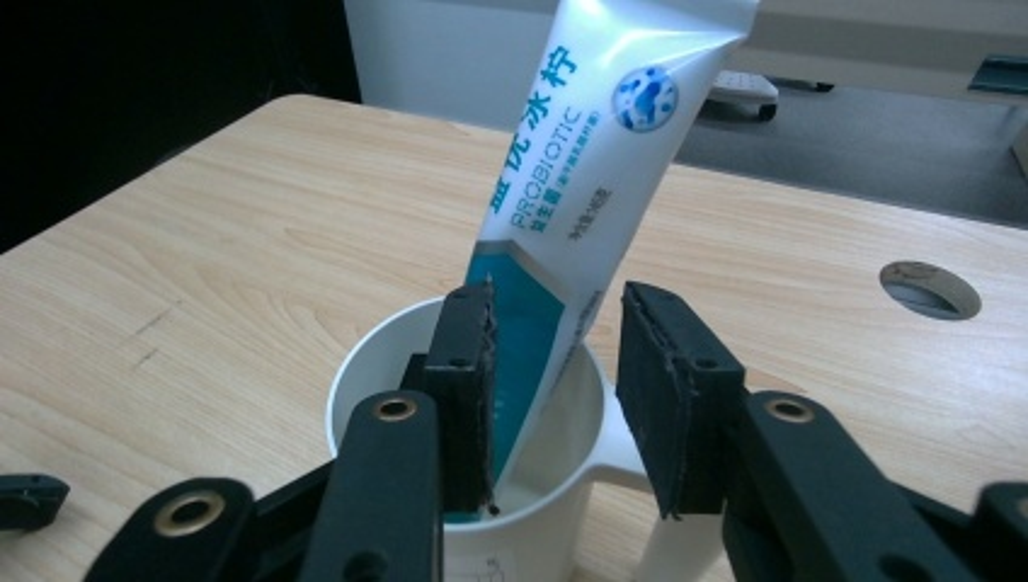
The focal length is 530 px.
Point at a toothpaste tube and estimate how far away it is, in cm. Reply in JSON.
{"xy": [634, 56], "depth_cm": 11.3}
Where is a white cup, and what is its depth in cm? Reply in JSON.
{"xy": [515, 546], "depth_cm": 12.8}
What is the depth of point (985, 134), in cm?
160.4
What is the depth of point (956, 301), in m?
0.310
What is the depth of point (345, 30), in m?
1.433
